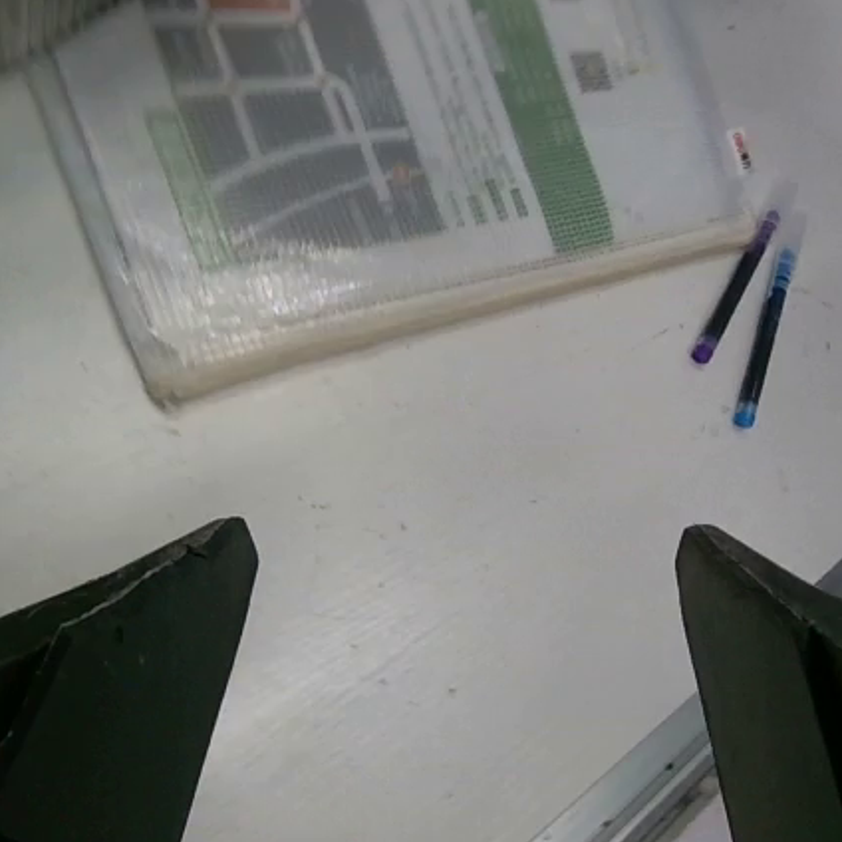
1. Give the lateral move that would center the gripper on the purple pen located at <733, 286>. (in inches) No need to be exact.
5 in to the right
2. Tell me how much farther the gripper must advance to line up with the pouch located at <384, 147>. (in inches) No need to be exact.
9 in
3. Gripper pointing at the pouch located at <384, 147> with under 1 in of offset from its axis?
nope
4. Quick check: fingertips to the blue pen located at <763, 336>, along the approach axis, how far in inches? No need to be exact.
9 in
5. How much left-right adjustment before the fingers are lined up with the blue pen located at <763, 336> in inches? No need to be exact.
6 in to the right
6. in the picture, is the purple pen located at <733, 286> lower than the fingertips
nope
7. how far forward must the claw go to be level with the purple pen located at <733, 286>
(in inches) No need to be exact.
10 in
